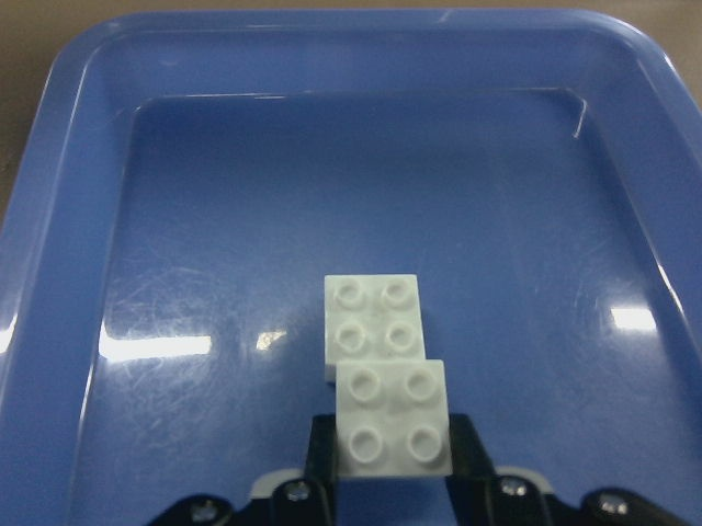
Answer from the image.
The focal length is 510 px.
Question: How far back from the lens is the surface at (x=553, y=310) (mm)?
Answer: Around 194 millimeters

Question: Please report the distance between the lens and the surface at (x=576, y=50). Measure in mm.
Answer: Around 243 millimeters

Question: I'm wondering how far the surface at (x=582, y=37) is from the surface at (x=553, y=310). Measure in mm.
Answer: Around 136 millimeters

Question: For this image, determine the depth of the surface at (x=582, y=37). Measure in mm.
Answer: Around 239 millimeters

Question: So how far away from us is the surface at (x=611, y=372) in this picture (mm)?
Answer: Around 183 millimeters

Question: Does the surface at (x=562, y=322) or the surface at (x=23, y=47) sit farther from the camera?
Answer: The surface at (x=23, y=47)

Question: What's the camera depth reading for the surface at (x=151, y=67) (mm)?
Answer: Around 230 millimeters

